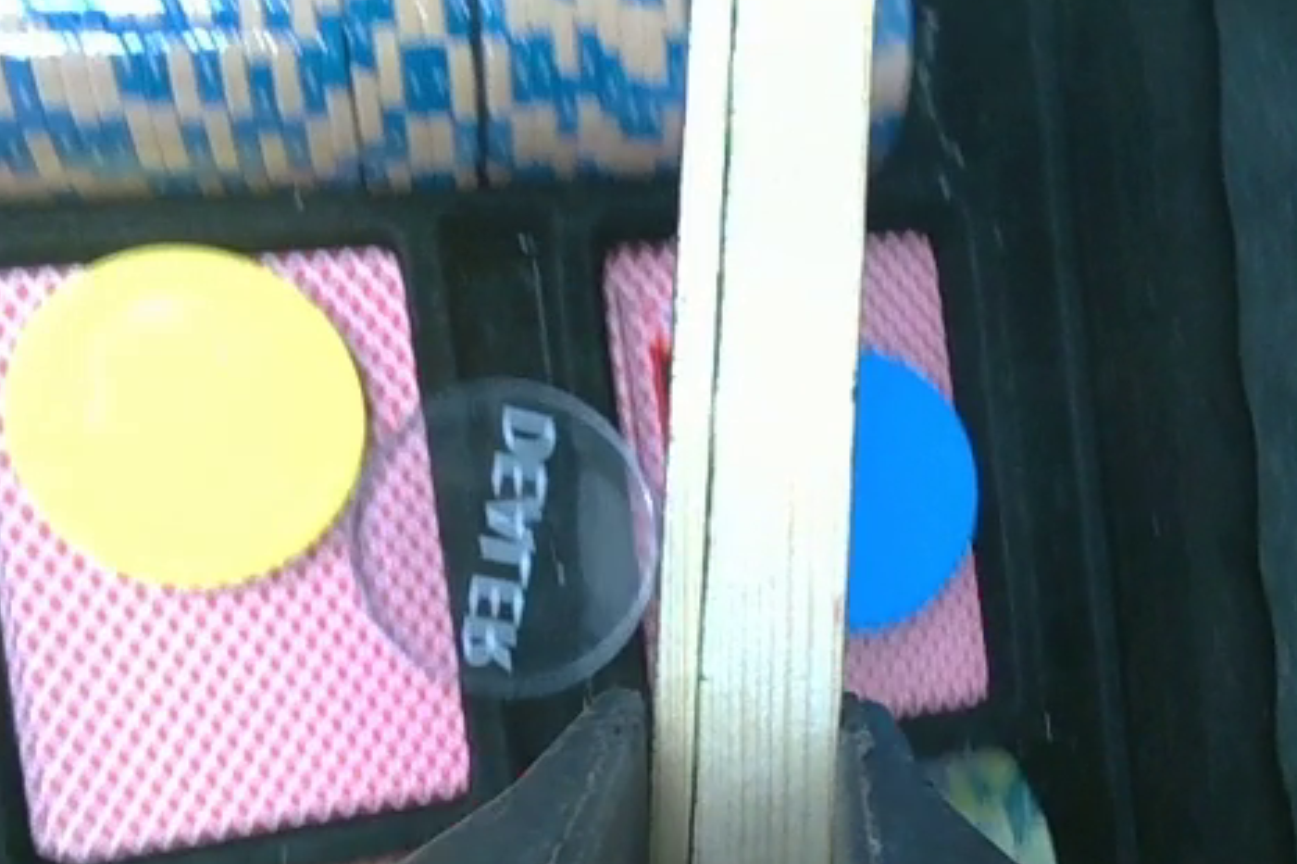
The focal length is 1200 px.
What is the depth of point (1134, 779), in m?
0.216
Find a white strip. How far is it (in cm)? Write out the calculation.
Location: (779, 65)
Edge pixels: (661, 595), (842, 604)
Size in pixels = √((842 − 661)² + (604 − 595)²) = 181 px
True size ≈ 1.9 cm
Distance = focal length × true size / size in pixels = 1200 × 1.9 / 181 = 12.6 cm
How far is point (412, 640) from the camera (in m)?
0.189
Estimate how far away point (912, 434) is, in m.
0.208
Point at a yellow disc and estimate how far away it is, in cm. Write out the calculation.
Location: (181, 406)
Edge pixels: (58, 291), (313, 547)
Size in pixels = √((313 − 58)² + (547 − 291)²) = 361 px
True size ≈ 5.1 cm
Distance = focal length × true size / size in pixels = 1200 × 5.1 / 361 = 17.0 cm
